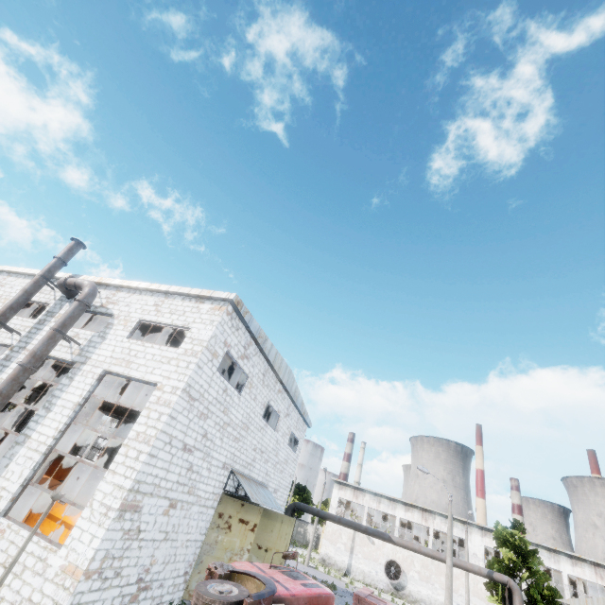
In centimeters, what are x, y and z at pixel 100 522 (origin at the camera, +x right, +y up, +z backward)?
(-592, -645, -888)

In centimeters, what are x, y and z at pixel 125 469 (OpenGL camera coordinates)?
(-568, -534, -969)

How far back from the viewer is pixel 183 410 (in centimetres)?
1130

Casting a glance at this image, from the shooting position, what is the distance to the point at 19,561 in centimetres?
867

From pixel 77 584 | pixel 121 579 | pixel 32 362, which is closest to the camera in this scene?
pixel 77 584

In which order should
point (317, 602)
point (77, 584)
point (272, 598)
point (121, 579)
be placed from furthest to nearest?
point (121, 579), point (77, 584), point (317, 602), point (272, 598)

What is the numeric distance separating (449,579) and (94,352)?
25208 millimetres

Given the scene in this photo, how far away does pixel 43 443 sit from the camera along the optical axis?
35.6ft

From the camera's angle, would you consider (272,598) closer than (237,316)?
Yes

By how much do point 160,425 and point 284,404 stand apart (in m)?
11.8

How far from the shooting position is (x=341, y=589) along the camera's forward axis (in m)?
29.4

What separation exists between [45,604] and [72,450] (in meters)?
28.6

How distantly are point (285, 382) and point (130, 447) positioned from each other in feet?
36.0

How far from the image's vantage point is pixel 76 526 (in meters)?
8.95

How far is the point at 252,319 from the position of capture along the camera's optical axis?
14906mm

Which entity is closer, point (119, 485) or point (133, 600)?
point (119, 485)

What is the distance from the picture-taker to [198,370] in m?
11.8

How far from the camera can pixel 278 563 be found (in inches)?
714

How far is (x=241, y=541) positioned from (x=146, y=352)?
10.5 metres

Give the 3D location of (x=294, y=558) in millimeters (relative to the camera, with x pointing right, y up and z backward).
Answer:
(-240, -7647, -9047)

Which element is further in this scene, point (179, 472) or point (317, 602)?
point (179, 472)

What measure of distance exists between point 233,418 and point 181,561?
222 inches

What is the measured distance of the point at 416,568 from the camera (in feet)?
120
